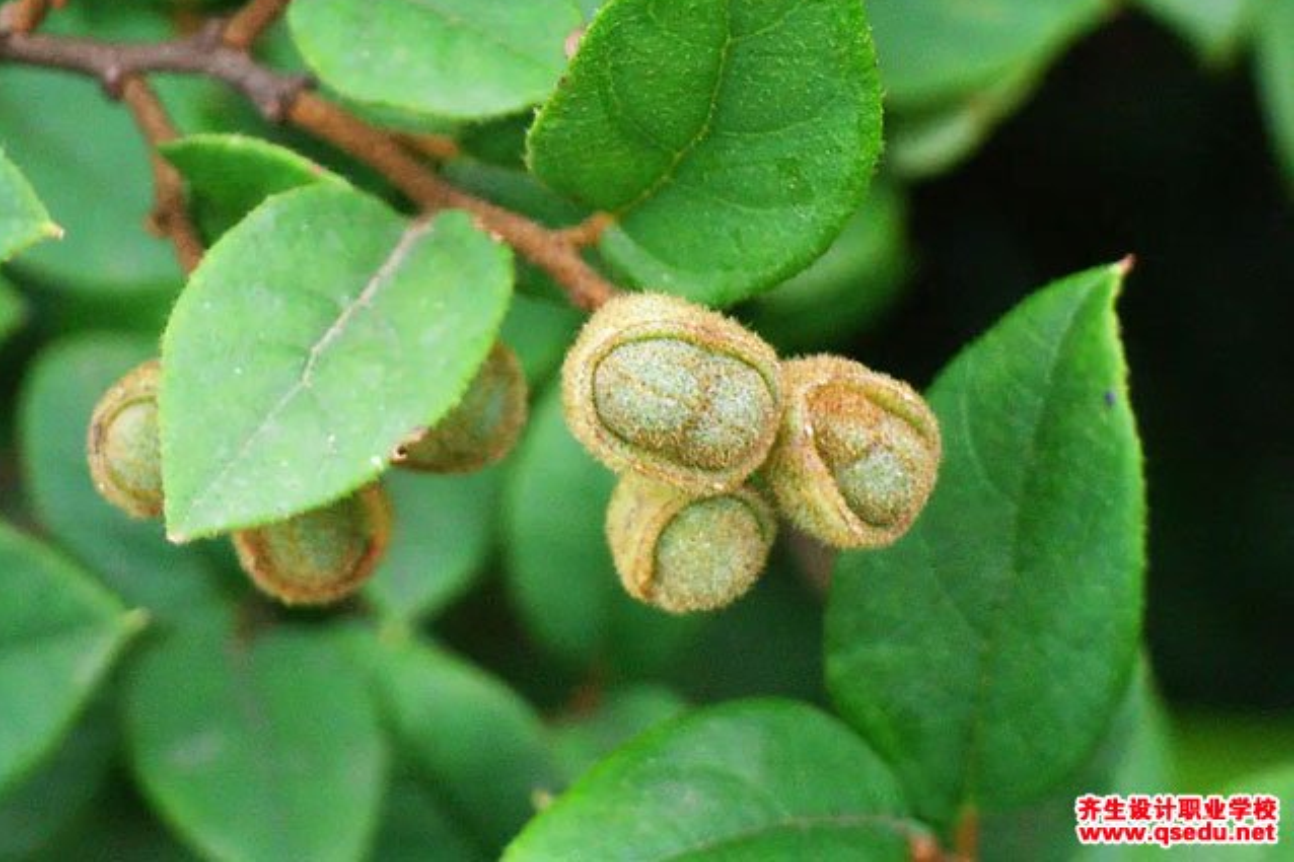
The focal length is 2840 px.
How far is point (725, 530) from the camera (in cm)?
10.2
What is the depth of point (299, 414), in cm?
9.8
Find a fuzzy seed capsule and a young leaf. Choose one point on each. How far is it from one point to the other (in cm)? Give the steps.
Fuzzy seed capsule: at (672, 392), depth ≈ 9.8 cm
Young leaf: at (1004, 566), depth ≈ 11.1 cm
Difference across the image ≈ 1.6 cm
Depth difference = 11.1 - 9.8 = 1.3 cm
Straight-line distance = √(difference across the image² + depth difference²) = √(1.6² + 1.3²) = 2.1 cm
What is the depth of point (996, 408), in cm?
11.0
